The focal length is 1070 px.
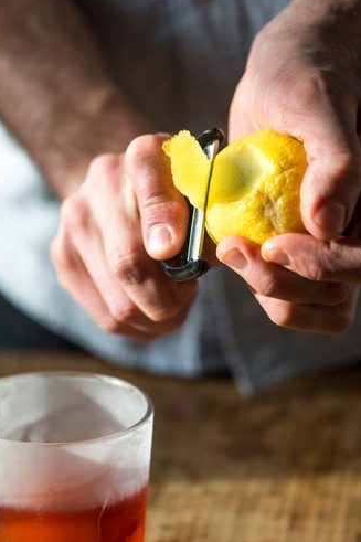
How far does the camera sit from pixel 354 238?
21.8 inches

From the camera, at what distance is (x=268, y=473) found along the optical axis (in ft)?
2.78

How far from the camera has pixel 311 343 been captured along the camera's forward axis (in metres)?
1.00

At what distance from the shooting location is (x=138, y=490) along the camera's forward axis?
2.05 ft

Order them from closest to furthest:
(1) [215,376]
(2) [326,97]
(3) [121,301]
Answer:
(2) [326,97]
(3) [121,301]
(1) [215,376]

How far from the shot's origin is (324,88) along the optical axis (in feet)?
1.79

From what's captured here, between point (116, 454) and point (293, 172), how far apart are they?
0.19 meters

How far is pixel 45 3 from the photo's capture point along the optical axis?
0.92 meters

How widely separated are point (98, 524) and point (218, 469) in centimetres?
26

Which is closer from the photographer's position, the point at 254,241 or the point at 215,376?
the point at 254,241

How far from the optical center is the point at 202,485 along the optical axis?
826 millimetres

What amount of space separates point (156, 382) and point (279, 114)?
1.65ft

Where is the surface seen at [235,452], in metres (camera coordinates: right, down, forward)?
(0.05, 0.15, 0.88)

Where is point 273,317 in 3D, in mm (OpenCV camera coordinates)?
(53, 26, 610)

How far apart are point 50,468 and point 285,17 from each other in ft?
0.95

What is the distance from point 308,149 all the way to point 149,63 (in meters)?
0.44

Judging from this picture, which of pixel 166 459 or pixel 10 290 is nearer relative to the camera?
pixel 166 459

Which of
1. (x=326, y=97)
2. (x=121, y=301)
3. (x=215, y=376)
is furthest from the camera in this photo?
(x=215, y=376)

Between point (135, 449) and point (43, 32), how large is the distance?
429 millimetres

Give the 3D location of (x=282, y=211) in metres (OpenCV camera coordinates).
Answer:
(0.05, -0.03, 0.55)

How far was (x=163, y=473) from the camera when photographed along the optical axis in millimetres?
843

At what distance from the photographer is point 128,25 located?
0.97 metres

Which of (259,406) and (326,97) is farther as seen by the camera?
(259,406)
